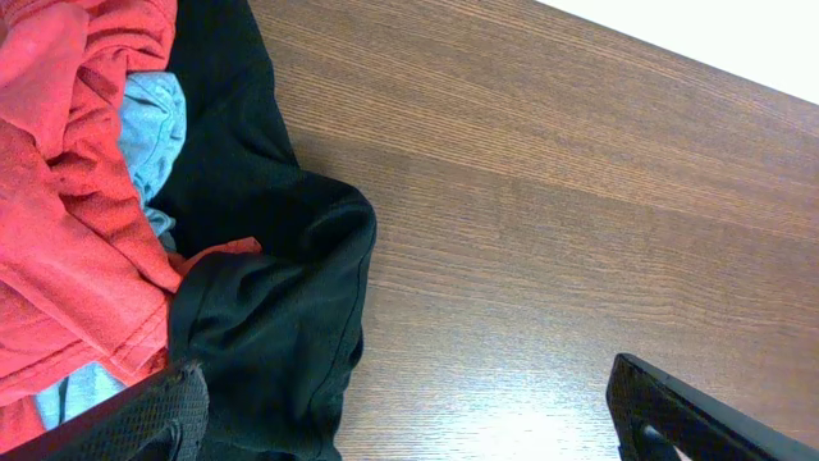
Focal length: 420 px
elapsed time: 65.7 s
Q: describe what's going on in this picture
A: red, black and light blue fabrics are bunched up on the left side of a brown wood-grain surface. the rest of the surface is mostly bare, with a bright white area past its edge at the top right. two dark gripper fingers poke in at the bottom left and bottom right.
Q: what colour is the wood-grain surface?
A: it's brown.
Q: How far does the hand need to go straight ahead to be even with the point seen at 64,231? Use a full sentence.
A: The forward offset of the point seen at 64,231 from the gripper's fingertips along the gripper's pointing direction is 105 millimetres.
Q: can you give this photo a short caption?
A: a heap of crumpled fabric lies on a wood-grain surface, with dark gripper tips at the bottom of the view.
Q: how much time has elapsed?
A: 65.7 s have elapsed.
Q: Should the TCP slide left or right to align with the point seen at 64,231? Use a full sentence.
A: The point seen at 64,231 lies to the gripper's left.
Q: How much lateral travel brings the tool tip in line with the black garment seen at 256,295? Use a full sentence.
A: The left-right offset of the black garment seen at 256,295 with respect to the end effector is 84 millimetres left.
